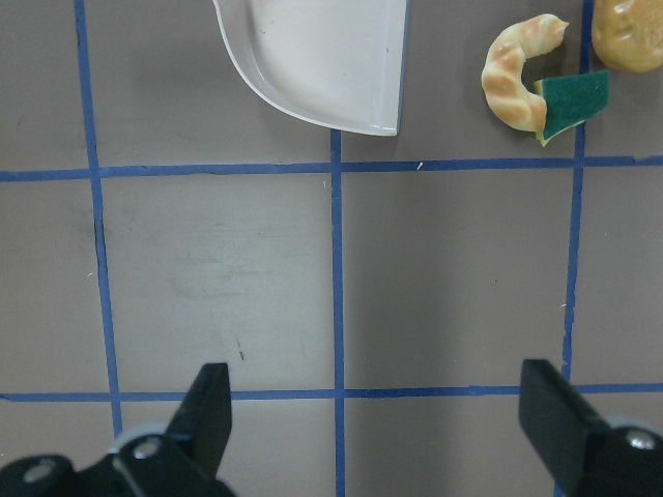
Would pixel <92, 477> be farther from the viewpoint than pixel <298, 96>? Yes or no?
No
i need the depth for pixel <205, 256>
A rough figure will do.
It's 487 mm away.
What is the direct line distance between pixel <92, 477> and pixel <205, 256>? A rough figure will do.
Around 403 mm.
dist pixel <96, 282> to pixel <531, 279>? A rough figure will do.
It's about 441 mm.
